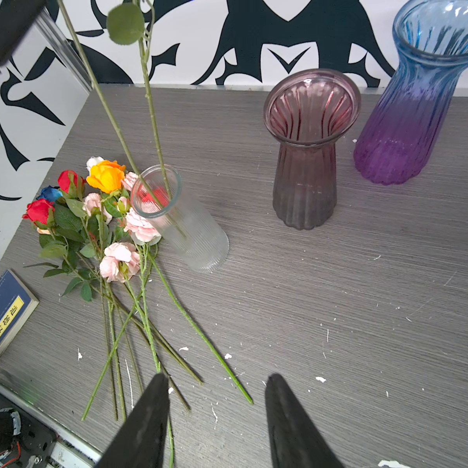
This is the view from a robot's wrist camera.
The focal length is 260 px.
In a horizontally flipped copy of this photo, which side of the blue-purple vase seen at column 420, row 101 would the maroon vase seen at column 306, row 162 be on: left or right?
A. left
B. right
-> B
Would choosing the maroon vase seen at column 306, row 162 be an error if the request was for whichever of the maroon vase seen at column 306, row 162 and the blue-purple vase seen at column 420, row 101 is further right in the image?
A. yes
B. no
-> A
